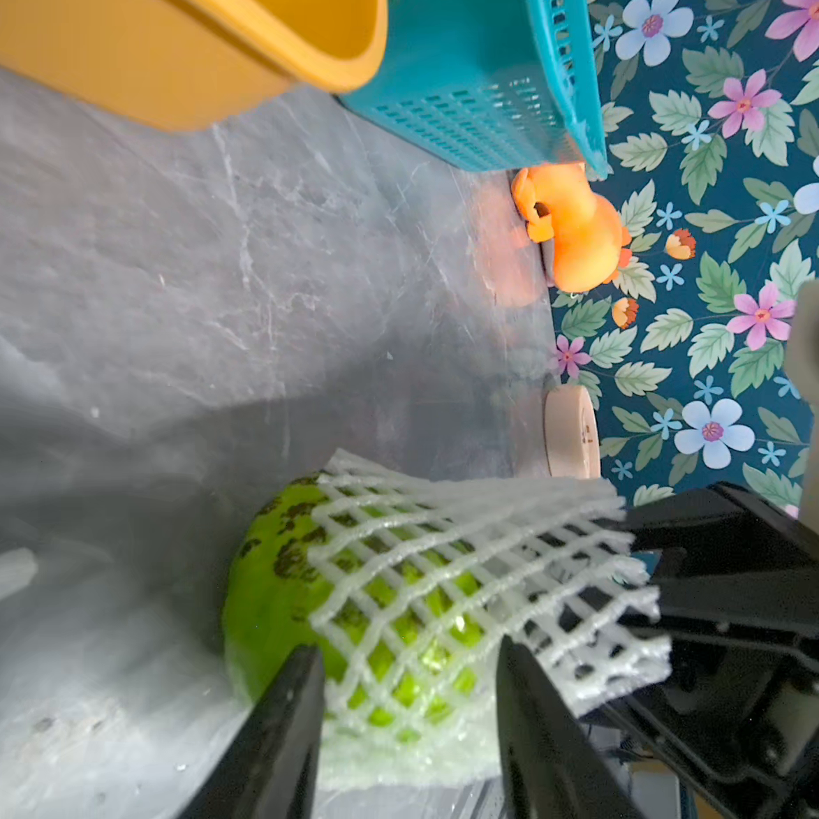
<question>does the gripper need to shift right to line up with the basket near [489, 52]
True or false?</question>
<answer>True</answer>
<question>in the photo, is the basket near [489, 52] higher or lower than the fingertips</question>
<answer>Higher.</answer>
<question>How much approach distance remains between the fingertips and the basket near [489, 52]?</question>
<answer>160 mm.</answer>
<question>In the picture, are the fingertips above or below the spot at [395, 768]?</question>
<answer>Above.</answer>
